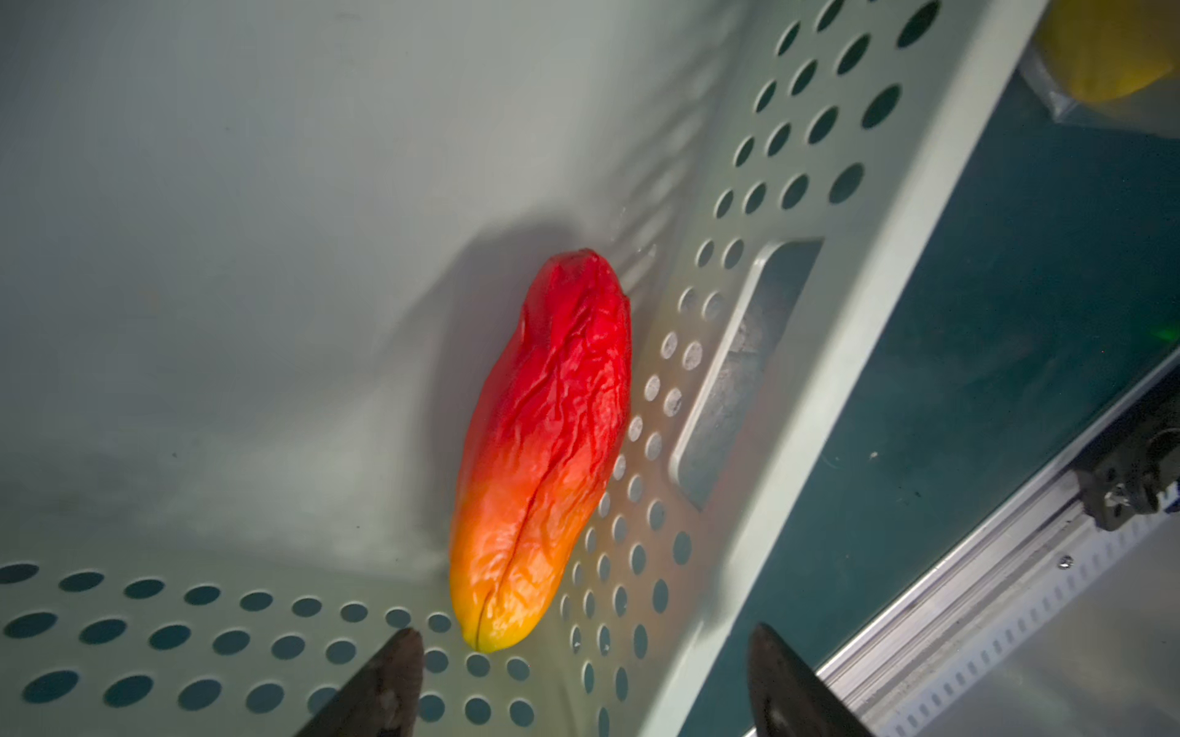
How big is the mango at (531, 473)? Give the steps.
Actual span ≈ 12.2 cm
Opposite edges: (471, 645), (606, 260)
Span in pixels = sqrt((606 - 471)^2 + (645 - 260)^2) = 408 px
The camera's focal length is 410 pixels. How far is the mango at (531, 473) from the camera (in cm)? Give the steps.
Depth = focal length * actual span / span in pixels = 410 * 12.2 / 408 = 12.3 cm
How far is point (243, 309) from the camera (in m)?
0.13
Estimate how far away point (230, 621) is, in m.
0.14
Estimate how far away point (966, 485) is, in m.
0.24
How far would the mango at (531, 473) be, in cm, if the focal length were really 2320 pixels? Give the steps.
Depth = focal length * actual span / span in pixels = 2320 * 12.2 / 408 = 69.4 cm
